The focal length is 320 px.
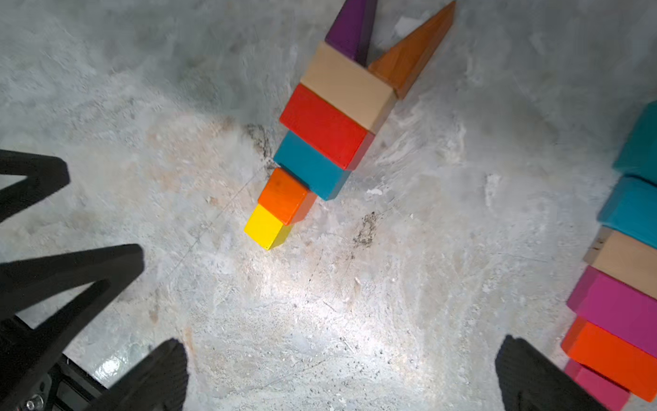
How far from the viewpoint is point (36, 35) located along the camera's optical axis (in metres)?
0.32

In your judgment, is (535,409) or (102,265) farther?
(102,265)

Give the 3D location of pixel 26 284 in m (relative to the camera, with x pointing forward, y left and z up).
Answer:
(0.119, 0.109, -0.026)

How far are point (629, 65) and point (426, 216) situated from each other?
148mm

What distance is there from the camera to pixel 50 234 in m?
0.32

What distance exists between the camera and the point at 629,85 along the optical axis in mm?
188

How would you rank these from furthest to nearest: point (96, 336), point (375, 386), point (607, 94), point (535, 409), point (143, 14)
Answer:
point (96, 336), point (143, 14), point (375, 386), point (607, 94), point (535, 409)

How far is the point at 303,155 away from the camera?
0.723 feet

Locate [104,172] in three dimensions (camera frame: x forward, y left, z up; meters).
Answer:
(0.302, 0.207, 0.028)

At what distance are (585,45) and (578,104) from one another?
3.4cm

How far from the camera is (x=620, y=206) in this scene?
0.591 feet

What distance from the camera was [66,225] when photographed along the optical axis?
0.32 m

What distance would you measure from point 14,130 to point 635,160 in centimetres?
51.8

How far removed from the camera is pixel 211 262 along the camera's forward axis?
0.27 m

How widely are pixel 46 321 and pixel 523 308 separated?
261 millimetres

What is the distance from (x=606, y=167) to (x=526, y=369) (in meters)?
0.18

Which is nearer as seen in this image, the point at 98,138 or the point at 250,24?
the point at 250,24

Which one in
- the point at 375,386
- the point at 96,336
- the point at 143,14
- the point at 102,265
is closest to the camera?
the point at 102,265

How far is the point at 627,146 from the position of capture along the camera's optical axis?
18.8 cm

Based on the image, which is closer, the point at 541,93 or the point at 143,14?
the point at 541,93

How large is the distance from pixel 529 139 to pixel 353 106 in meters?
0.12

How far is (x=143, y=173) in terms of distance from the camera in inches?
11.40

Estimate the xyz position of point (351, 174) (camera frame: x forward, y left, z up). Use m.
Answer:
(0.238, -0.018, 0.022)
